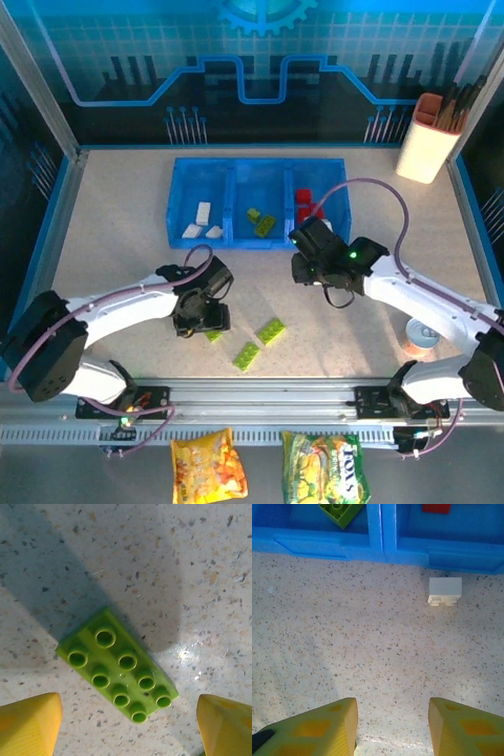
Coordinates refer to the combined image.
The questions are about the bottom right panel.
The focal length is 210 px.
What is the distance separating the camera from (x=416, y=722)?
0.226m

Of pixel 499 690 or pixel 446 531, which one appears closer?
pixel 499 690

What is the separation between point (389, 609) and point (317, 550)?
0.100m

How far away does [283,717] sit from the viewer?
0.253 m

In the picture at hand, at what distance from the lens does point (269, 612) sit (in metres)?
0.268

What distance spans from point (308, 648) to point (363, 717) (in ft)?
0.347

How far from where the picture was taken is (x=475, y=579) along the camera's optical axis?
0.227 m

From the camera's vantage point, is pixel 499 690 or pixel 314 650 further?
pixel 314 650

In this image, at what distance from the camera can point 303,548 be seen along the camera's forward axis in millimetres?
222

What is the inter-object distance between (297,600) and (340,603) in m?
0.057

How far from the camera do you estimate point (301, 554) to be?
0.236 m

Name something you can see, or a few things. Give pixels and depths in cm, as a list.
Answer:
- white lego (445,591): 20.1 cm

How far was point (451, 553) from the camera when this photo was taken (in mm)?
181

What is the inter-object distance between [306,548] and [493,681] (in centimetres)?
24.6

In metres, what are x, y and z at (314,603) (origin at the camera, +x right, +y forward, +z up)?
(-0.078, 0.259, 0.033)

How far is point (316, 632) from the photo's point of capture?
0.255 meters

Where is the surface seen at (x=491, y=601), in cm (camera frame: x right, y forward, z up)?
(12.7, 22.2, 3.2)

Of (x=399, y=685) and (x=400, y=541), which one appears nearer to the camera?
(x=400, y=541)
